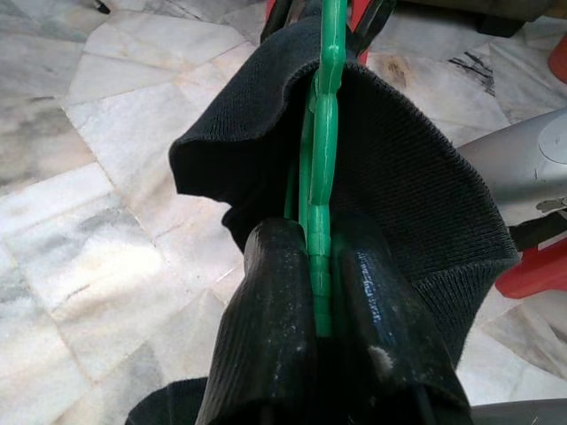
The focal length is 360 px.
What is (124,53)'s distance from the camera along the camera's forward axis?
1.195 m

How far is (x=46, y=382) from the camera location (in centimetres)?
76.4

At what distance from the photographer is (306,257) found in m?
0.075

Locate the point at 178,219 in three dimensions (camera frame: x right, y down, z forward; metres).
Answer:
(-0.295, 0.018, 0.955)

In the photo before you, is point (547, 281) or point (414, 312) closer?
point (414, 312)

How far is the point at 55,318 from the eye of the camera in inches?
32.31

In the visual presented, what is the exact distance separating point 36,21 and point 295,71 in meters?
1.540

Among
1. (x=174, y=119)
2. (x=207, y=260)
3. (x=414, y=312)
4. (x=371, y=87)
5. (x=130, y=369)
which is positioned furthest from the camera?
(x=174, y=119)

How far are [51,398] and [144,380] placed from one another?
189mm

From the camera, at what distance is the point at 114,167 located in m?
1.005

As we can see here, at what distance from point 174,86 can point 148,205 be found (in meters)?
0.436

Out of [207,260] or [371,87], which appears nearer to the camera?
[371,87]

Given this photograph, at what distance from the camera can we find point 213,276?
2.928 feet

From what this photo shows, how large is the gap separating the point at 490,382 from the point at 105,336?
913 millimetres

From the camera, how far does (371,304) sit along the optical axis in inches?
2.35

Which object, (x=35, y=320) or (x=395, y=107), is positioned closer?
(x=395, y=107)

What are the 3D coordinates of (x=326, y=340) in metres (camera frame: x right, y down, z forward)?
(0.007, 0.024, 0.067)

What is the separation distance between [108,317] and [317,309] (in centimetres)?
90.1

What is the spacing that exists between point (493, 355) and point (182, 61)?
127.0 centimetres

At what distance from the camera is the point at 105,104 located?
3.595 ft

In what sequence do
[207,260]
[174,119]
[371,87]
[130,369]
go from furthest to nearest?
[174,119] → [207,260] → [130,369] → [371,87]

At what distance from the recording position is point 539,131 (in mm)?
256

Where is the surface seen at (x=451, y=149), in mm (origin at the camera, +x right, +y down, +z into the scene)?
(41, -16, 91)
